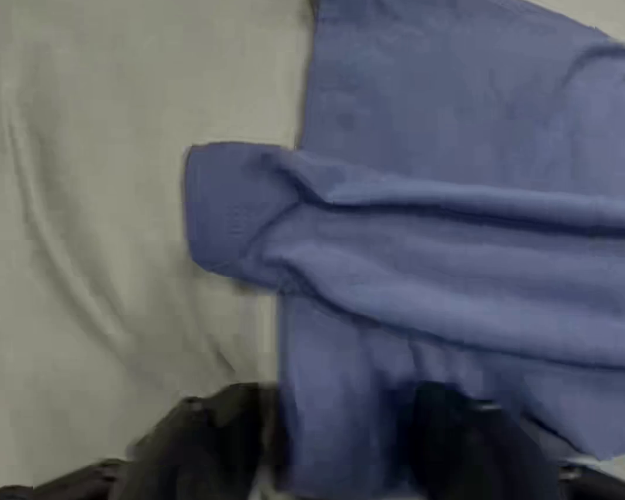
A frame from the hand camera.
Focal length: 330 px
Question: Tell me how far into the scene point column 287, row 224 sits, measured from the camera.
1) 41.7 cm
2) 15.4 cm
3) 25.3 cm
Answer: 2) 15.4 cm

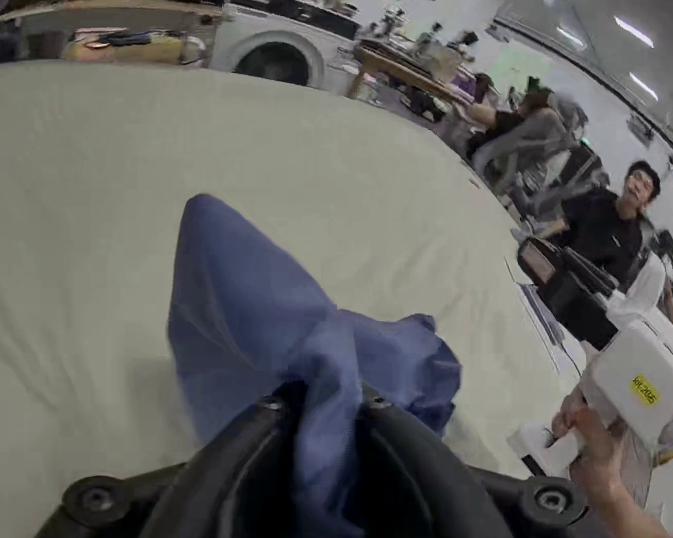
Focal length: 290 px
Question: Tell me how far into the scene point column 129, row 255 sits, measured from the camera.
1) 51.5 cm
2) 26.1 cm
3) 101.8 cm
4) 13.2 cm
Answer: 2) 26.1 cm

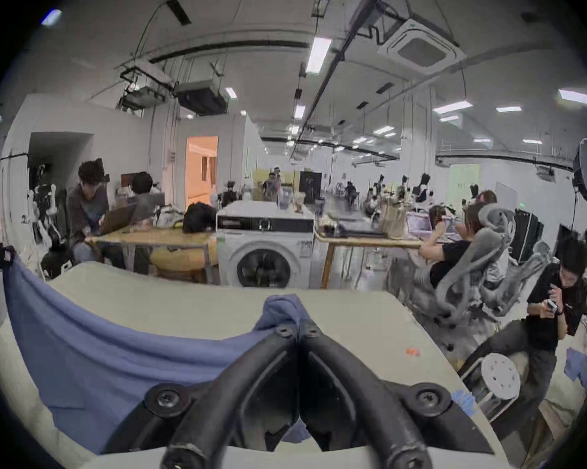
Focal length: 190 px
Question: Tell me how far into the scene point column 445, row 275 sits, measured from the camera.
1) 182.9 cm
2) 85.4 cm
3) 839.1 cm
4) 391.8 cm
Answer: 2) 85.4 cm

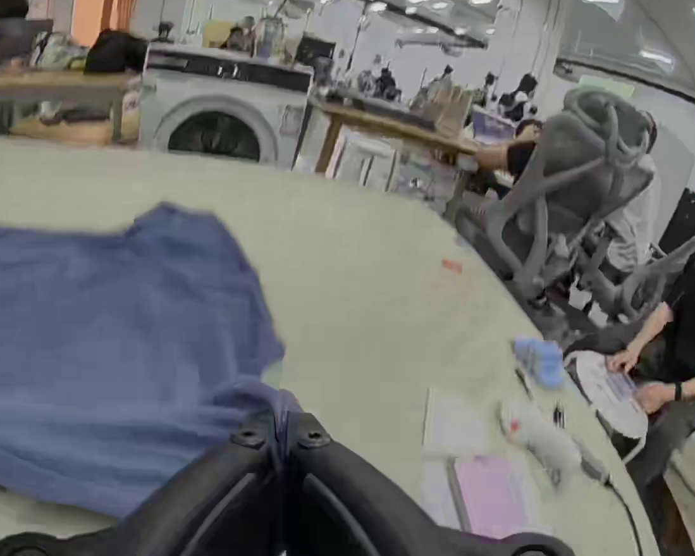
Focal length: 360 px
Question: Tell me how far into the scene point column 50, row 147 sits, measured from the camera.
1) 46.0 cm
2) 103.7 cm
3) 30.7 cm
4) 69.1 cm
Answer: 4) 69.1 cm

